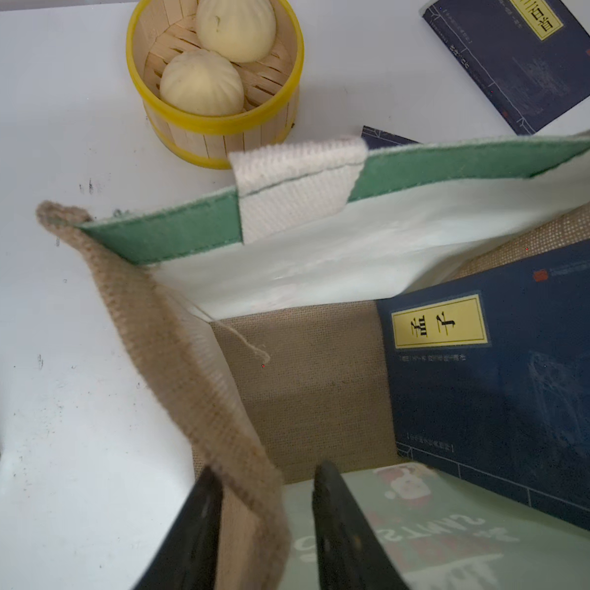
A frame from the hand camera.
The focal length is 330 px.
the yellow steamer basket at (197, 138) lateral side relative to the gripper = left
tool-frame up/down offset to the yellow steamer basket (cm; positive means up) = 6.6
end effector approach offset of the yellow label at (450, 322) (cm) = 14.0
fingertip-to-canvas bag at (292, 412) distance (cm) = 21.4
fingertips to the navy book at (529, 398) along approach axis (cm) = 7.8
axial distance tip to the yellow steamer basket (cm) = 26.9
gripper lateral delta to the navy book at (529, 398) (cm; use signs: + is right) = 14.8
the yellow label at (450, 322) sideways correction (cm; use signs: + is right) = 13.3
